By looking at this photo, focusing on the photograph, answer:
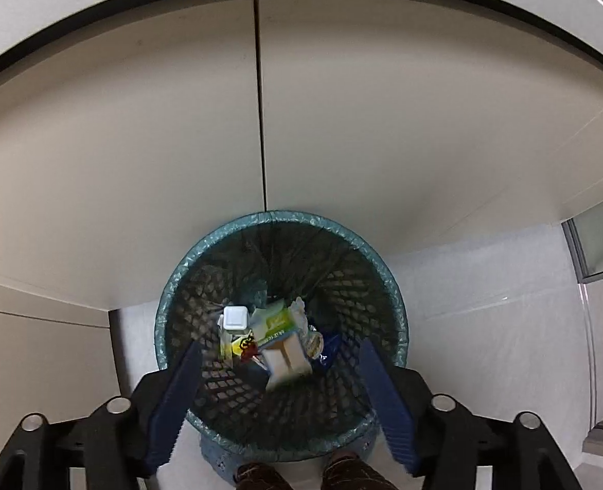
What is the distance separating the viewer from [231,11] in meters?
0.10

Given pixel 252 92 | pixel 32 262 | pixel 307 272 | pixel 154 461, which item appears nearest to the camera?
pixel 154 461

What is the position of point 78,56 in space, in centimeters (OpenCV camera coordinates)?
(-9.4, -8.6, 9.5)

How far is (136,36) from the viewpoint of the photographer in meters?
0.10

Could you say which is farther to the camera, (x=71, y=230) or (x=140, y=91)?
(x=71, y=230)

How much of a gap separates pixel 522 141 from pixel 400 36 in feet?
0.72

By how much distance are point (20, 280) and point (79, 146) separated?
0.33m

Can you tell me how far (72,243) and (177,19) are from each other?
0.901 ft

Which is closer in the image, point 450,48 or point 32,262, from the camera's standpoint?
point 450,48

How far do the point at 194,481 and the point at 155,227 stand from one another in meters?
0.79

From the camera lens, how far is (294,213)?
0.34 metres

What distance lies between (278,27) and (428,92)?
11.4 cm

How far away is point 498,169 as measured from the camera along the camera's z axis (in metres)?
0.32

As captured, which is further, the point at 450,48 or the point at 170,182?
the point at 170,182

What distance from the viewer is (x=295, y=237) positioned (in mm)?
374

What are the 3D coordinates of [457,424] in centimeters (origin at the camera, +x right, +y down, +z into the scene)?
(4.1, 4.4, 6.4)

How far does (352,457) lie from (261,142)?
76.8 centimetres

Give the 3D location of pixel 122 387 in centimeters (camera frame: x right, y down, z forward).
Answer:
(-45.2, 35.7, 65.3)

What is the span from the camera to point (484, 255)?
89.4cm

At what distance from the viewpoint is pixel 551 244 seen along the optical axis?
0.94 metres

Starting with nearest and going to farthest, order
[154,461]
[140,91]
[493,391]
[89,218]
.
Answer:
[154,461] < [140,91] < [89,218] < [493,391]

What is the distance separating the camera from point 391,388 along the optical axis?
86mm

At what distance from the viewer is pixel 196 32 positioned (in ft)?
0.36
